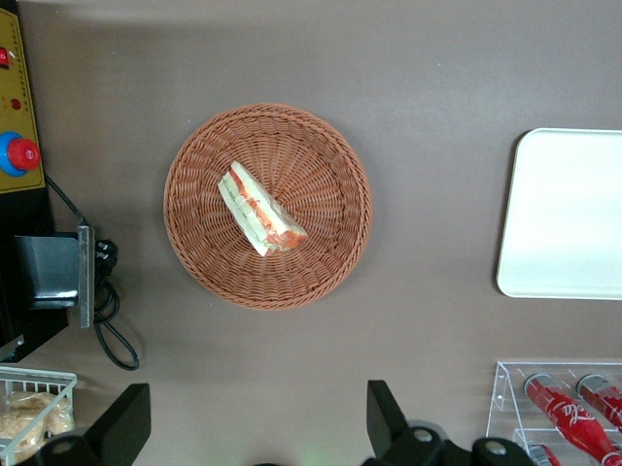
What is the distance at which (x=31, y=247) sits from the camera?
52.1cm

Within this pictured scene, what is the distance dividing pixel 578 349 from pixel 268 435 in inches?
22.40

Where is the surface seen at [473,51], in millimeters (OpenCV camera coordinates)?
(230, -267, 537)

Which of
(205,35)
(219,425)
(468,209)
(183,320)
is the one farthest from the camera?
(219,425)

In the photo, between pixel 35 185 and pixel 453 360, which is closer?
pixel 35 185

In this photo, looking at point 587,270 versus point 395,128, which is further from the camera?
point 587,270

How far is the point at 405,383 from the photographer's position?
66.5 cm

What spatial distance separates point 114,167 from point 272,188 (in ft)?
0.808

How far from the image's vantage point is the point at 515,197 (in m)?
0.582

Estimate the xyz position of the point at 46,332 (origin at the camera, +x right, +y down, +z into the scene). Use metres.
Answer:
(-0.410, 0.145, 0.573)

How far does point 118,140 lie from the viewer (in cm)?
56.5

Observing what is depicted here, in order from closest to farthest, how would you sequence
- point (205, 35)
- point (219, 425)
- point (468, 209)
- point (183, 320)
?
point (205, 35), point (468, 209), point (183, 320), point (219, 425)

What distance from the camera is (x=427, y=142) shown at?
0.567m

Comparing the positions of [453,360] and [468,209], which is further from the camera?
[453,360]

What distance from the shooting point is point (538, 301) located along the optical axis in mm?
627

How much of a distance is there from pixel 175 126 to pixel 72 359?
0.444 meters

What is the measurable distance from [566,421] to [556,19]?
59.2 centimetres

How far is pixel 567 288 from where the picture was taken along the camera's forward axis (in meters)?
0.619

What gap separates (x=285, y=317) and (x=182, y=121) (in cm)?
35.0

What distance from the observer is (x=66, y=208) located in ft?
1.931

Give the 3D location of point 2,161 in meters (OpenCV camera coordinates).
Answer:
(-0.400, -0.098, 0.482)

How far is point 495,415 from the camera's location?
26.73 inches

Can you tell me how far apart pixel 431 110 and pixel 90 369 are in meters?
0.710
